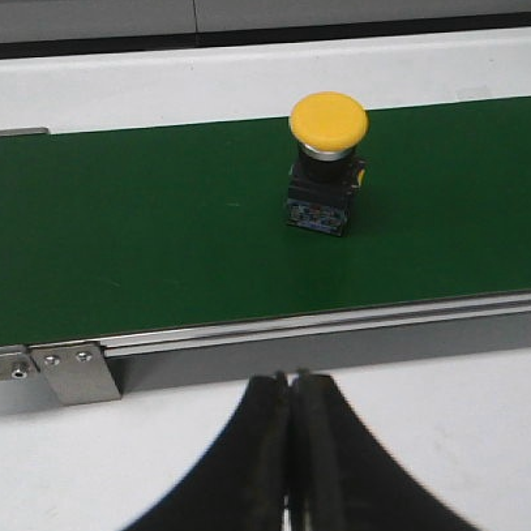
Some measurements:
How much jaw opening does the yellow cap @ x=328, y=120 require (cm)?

3.6 cm

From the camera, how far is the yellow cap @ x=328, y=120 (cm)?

30.2 cm

